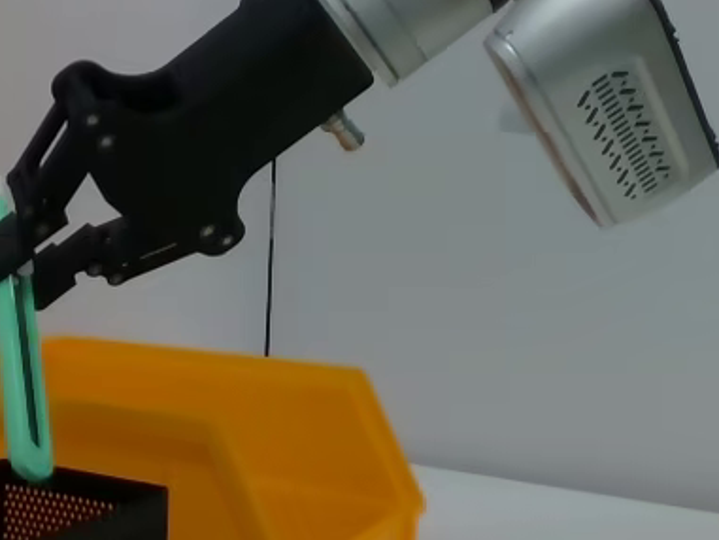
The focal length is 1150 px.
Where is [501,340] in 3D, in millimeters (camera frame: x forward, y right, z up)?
(846, 103, -52)

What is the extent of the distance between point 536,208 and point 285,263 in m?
0.203

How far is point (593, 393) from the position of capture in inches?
32.50

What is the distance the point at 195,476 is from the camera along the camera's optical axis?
43.2 cm

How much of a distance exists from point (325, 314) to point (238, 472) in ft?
1.559

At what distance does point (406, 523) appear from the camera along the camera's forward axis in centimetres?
52.4

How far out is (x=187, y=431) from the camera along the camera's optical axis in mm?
429

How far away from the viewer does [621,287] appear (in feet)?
2.669

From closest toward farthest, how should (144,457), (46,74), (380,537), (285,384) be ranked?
1. (144,457)
2. (380,537)
3. (285,384)
4. (46,74)

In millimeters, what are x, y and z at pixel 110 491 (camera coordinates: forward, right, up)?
(376, -81, -72)

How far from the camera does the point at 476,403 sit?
0.856 metres

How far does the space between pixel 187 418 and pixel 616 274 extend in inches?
18.10

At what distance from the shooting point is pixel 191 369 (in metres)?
0.575

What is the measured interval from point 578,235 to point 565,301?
0.158 ft

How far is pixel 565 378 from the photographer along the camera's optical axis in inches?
32.74

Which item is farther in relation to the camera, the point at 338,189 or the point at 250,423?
the point at 338,189

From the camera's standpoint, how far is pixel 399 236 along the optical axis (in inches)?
34.21

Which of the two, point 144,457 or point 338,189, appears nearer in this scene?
point 144,457

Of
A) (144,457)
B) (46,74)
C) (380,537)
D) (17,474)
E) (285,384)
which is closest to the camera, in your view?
(17,474)

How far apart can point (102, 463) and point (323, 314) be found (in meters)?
0.451

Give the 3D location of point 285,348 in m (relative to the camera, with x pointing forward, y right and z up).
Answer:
(0.909, -0.058, -0.062)

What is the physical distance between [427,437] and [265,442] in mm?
328

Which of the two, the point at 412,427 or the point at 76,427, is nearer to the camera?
the point at 76,427
